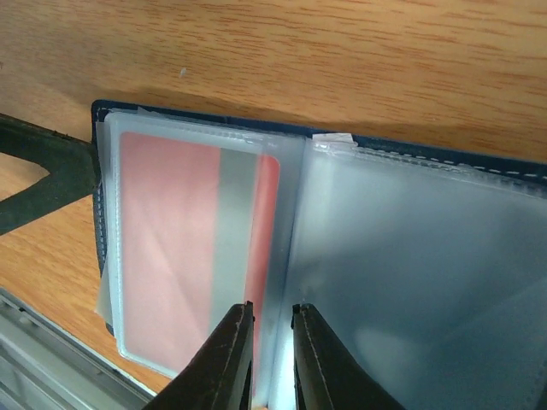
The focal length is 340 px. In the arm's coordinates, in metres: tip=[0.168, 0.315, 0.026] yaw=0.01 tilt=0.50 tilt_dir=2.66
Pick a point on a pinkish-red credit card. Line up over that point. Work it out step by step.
Pinkish-red credit card: at (171, 231)
Spot straight below the gripper: (278, 315)
Error right in the image: about -0.034 m
Error up in the image: about 0.022 m
Image right, in the arm's axes = (cos(yaw), sin(yaw)) = (cos(0.01), sin(0.01)) = (1.000, 0.010)
Image up, in the arm's axes = (-sin(yaw), cos(yaw)) = (-0.010, 1.000)
Move = error right * image right + error up * image up = -0.034 * (1.000, 0.010) + 0.022 * (-0.010, 1.000) = (-0.034, 0.022) m
New position = tip + move = (0.168, 0.315) + (-0.034, 0.022) = (0.134, 0.337) m
Length of the move = sqrt((-0.034)^2 + 0.022^2) = 0.040 m
Lined up to begin with (within 0.02 m)? 0.040 >= 0.02, so no
